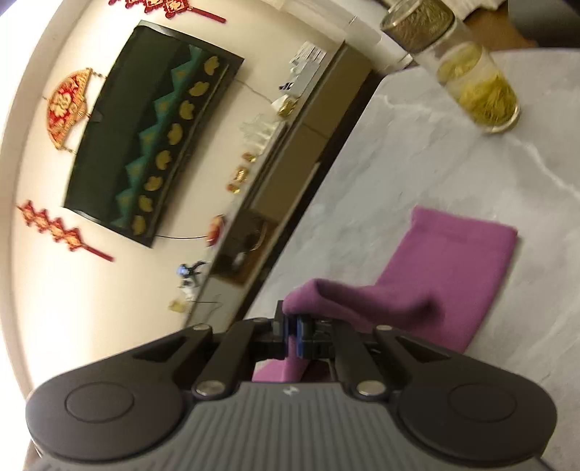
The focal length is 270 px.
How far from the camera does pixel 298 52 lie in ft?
4.606

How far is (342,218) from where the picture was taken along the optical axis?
0.342m

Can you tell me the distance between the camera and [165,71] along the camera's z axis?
4.136 ft

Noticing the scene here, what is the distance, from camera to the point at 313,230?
1.317 ft

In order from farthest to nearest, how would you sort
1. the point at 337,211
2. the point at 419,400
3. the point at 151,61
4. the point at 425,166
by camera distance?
the point at 151,61
the point at 337,211
the point at 425,166
the point at 419,400

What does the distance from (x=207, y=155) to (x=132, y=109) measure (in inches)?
24.28

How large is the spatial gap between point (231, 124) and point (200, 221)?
0.710 metres

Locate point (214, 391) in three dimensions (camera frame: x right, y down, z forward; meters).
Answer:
(-0.018, 0.032, 0.054)

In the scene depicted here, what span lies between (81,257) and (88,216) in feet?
1.351

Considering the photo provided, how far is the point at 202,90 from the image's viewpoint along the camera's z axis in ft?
4.509

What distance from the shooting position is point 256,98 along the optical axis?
5.049ft

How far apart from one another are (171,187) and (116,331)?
1497mm

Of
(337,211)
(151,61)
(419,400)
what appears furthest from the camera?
(151,61)

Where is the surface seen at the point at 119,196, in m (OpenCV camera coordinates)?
(-1.179, -0.359, 1.534)

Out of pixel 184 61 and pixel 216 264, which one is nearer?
pixel 184 61

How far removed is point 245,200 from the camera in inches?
60.24

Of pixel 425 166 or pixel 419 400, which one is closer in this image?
pixel 419 400

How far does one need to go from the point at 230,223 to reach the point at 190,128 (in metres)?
0.660

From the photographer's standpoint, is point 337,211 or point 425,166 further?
point 337,211

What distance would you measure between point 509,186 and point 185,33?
6.314 feet

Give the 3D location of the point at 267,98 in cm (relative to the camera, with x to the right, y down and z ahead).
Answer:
(-16.9, -98.5, 155.2)

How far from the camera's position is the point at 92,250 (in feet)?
5.569

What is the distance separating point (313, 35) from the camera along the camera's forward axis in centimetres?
138.4
